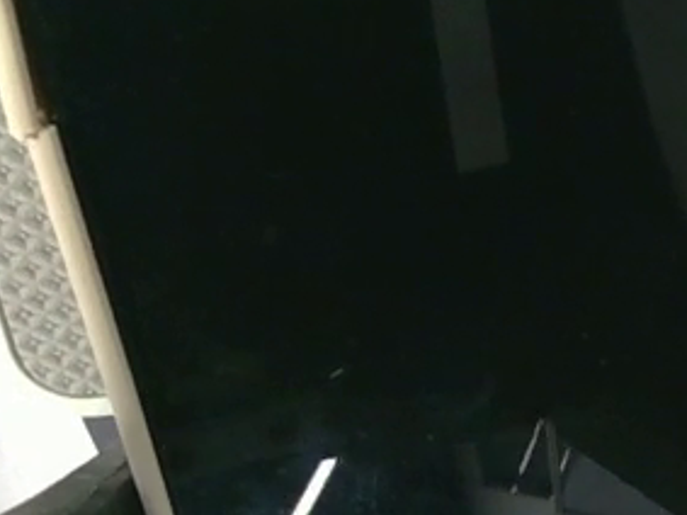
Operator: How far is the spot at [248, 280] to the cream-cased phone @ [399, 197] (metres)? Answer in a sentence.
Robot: It comes to 0.02 meters.
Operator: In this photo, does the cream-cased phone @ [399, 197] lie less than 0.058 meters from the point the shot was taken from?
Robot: No.
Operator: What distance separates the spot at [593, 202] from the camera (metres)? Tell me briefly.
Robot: Maybe 0.11 meters.
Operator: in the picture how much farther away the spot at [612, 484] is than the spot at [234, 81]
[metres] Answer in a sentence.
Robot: Depth difference is 0.02 meters.
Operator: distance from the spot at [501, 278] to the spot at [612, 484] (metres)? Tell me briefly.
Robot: Around 0.03 meters, point to point.
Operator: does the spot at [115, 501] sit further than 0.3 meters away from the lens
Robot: No.
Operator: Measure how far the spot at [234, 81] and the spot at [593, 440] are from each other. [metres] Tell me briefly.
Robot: About 0.06 meters.
